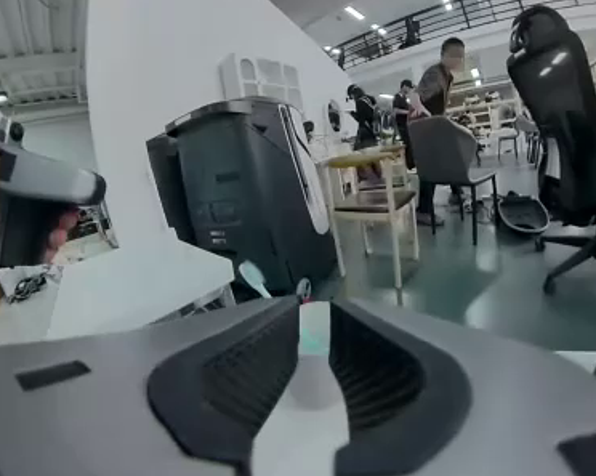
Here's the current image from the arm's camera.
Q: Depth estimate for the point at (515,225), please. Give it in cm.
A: 118 cm
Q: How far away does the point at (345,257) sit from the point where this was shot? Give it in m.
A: 1.60 m
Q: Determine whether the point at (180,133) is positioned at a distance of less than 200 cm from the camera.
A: yes
